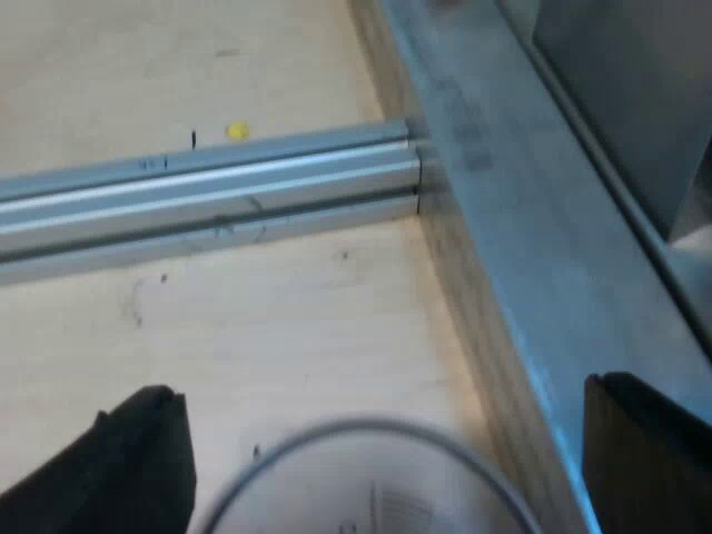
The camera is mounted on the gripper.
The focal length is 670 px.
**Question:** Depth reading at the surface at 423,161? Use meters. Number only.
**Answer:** 0.261

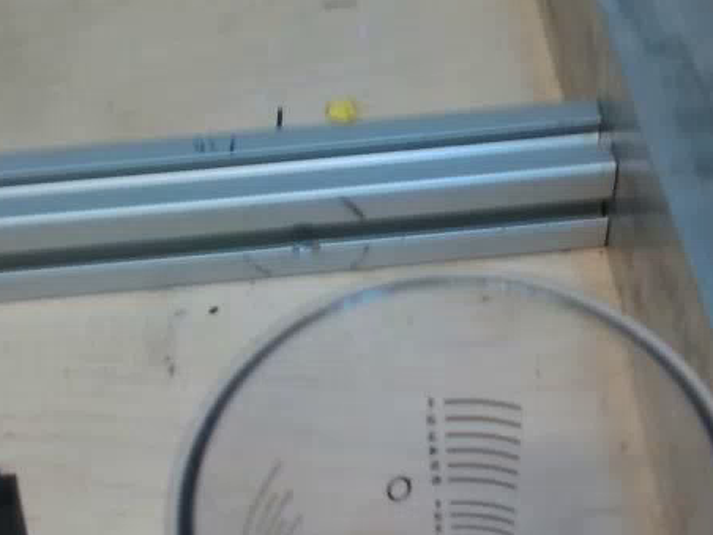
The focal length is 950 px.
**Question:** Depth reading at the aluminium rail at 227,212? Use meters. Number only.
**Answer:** 0.246

